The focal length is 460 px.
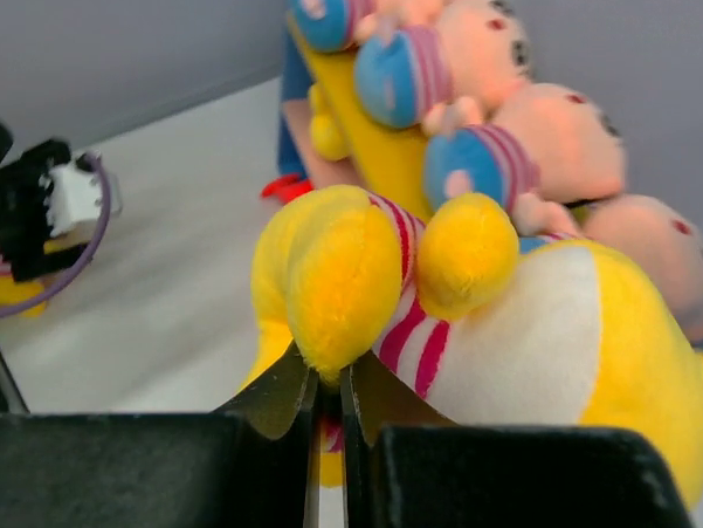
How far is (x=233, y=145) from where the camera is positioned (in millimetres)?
757

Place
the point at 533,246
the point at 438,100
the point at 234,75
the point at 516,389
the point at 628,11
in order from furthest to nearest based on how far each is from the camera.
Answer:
1. the point at 234,75
2. the point at 628,11
3. the point at 438,100
4. the point at 533,246
5. the point at 516,389

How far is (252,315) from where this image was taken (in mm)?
618

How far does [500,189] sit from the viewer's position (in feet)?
1.106

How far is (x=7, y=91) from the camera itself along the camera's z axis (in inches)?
25.44

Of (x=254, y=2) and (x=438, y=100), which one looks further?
(x=254, y=2)

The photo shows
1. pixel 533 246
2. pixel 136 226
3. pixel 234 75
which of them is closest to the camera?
pixel 533 246

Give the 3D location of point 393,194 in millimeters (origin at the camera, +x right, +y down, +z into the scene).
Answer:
(37, -61, 407)

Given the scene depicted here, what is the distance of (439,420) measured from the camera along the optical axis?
0.234 ft

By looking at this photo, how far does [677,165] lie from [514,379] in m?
0.540

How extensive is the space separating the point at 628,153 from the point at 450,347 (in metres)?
0.557

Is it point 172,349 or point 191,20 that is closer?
point 172,349

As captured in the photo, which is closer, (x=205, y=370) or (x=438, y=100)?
(x=438, y=100)

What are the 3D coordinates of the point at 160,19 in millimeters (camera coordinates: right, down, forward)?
(-300, -385, 707)

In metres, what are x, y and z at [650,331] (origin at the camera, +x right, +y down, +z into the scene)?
(0.093, 0.021, 0.143)

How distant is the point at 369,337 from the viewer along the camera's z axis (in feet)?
0.359

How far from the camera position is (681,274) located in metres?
0.303

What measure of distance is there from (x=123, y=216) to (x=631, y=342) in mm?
671

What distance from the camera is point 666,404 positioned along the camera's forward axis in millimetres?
141

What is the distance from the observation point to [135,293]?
1.981ft

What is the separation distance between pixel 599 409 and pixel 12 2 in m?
0.765

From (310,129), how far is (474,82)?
0.233 m

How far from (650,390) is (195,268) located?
586mm
